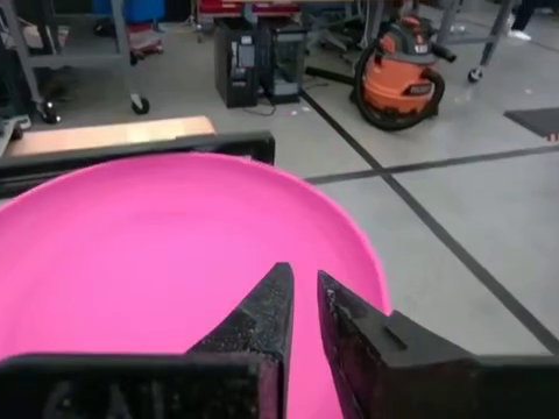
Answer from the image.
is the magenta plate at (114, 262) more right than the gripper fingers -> No.
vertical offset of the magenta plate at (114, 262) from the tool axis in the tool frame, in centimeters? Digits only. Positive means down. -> 4.0
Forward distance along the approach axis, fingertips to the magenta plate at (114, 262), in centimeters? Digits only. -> 8.2
